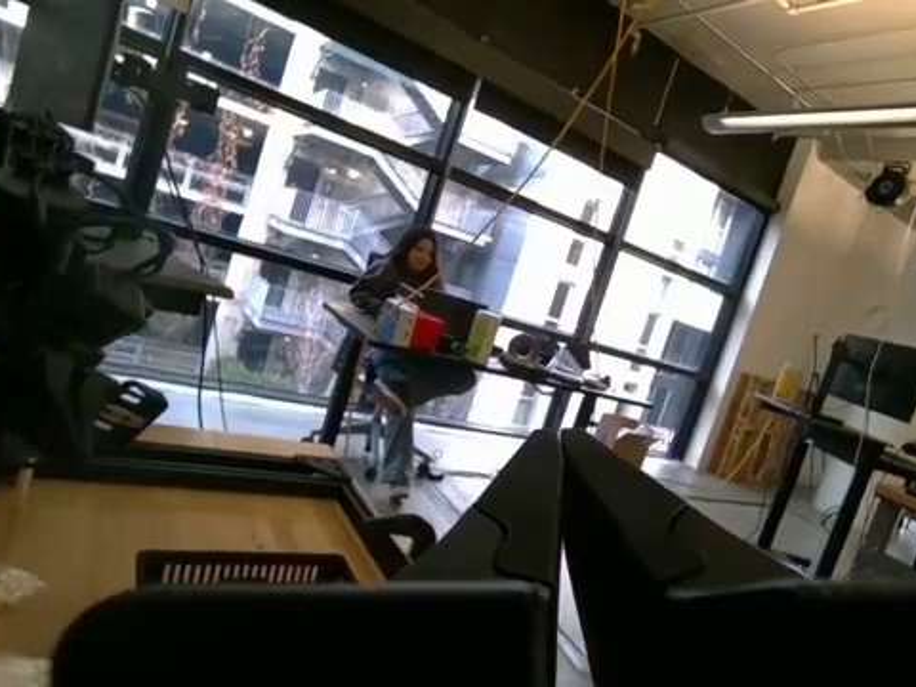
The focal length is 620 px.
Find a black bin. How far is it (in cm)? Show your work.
Location: (201, 569)
Opposite edges: (138, 567), (348, 567)
Size in the image = 348 - 138 = 210 px
True size ≈ 15.4 cm
Distance from the camera = focal length * true size / size in the image = 620 * 15.4 / 210 = 45.5 cm
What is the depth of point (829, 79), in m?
3.938
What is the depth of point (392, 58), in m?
3.500
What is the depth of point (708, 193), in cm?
485.9
